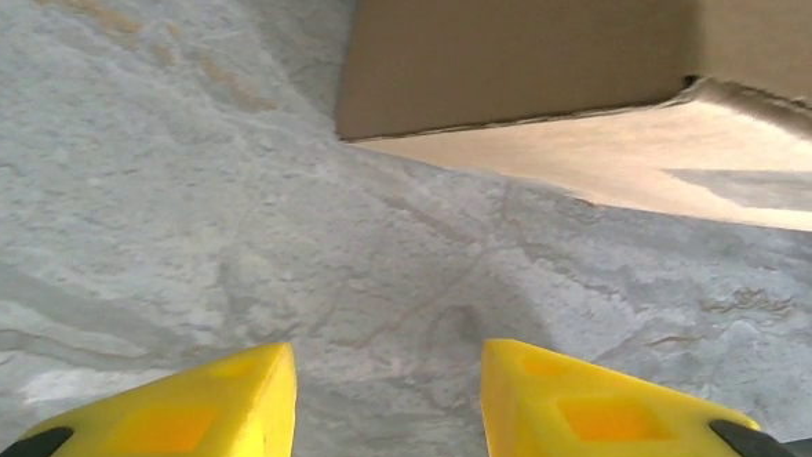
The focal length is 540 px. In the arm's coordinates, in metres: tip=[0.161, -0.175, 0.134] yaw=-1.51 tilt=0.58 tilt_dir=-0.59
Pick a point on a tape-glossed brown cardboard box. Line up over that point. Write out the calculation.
Tape-glossed brown cardboard box: at (593, 69)
Where the gripper would land: (265, 260)
Error right in the image ≈ 0.026 m
Error up in the image ≈ 0.051 m
Image right, in the arm's axes = (cos(yaw), sin(yaw)) = (cos(-1.51), sin(-1.51)) = (0.061, -0.998)
Image up, in the arm's axes = (-sin(yaw), cos(yaw)) = (0.998, 0.061)
Move = error right × image right + error up × image up = 0.026 × (0.061, -0.998) + 0.051 × (0.998, 0.061) = (0.052, -0.023) m
Target = tip + move = (0.161, -0.175) + (0.052, -0.023) = (0.213, -0.198) m
Length of the move = √(0.052² + (-0.023)²) = 0.057 m
Lined up before the move (within 0.02 m)? 0.057 ≥ 0.02, so no
